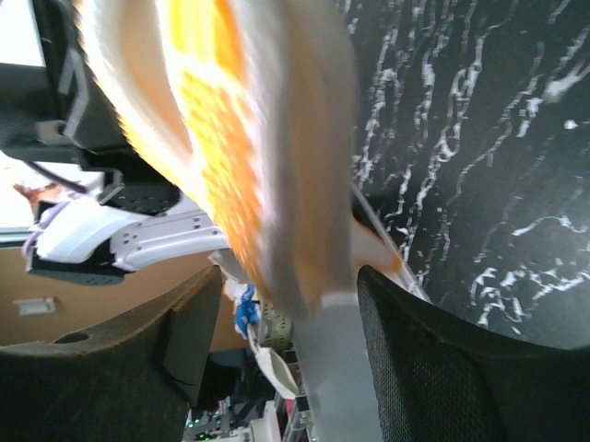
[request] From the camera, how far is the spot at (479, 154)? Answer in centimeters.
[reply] 28.4 centimeters.
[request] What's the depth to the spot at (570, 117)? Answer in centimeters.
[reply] 21.3 centimeters.
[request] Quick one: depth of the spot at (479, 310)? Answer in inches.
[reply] 11.4 inches.
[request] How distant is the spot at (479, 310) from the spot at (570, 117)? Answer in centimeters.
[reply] 15.5 centimeters.
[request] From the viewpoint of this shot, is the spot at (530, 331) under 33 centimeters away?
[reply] Yes.
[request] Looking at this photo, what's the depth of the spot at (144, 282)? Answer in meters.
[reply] 1.130 meters.
